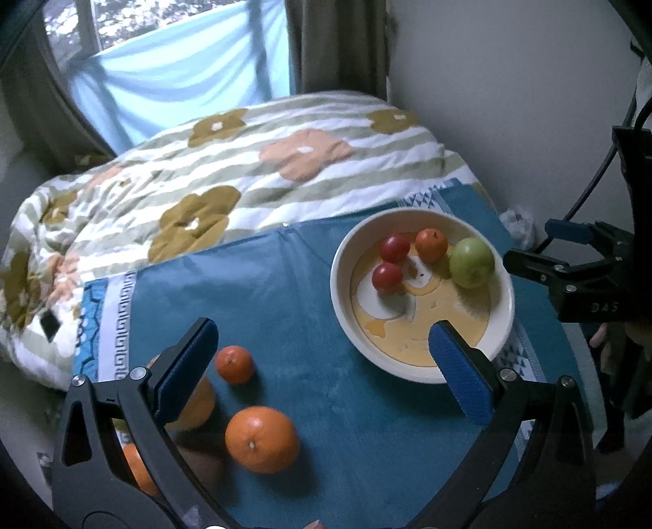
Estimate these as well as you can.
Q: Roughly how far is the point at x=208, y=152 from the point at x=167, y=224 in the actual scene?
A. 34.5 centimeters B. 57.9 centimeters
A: A
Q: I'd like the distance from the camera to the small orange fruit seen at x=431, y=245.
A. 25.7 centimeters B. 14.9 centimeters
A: A
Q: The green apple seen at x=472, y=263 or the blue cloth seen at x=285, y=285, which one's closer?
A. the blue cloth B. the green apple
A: B
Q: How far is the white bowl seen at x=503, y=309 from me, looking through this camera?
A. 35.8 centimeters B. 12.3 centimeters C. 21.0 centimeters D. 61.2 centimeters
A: C
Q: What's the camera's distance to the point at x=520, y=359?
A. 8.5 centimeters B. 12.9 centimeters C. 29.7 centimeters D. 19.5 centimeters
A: D
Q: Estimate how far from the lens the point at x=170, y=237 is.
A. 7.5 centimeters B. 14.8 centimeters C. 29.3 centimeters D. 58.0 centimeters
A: D
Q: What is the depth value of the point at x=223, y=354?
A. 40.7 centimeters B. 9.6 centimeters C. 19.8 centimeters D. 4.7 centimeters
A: C
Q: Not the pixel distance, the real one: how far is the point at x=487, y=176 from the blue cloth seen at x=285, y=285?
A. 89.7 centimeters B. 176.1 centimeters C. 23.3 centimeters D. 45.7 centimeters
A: A
